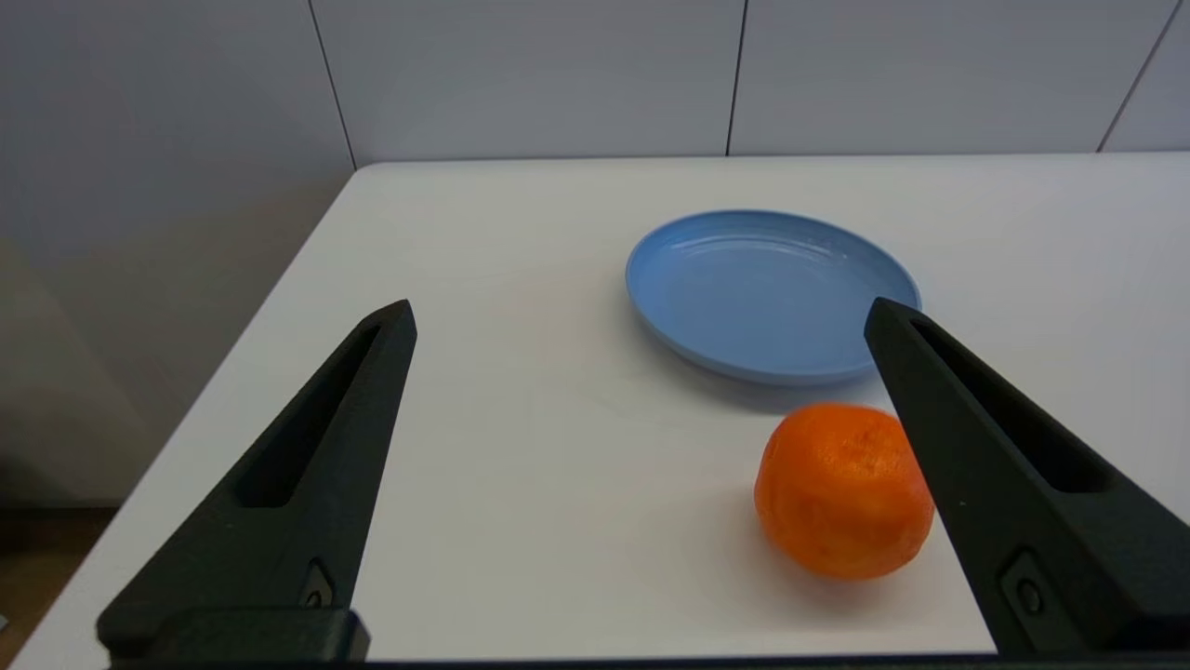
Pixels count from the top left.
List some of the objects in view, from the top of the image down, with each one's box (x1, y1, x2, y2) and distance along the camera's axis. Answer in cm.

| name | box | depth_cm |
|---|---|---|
| blue plate | [626, 210, 920, 386] | 43.9 |
| orange fruit | [754, 404, 934, 580] | 24.9 |

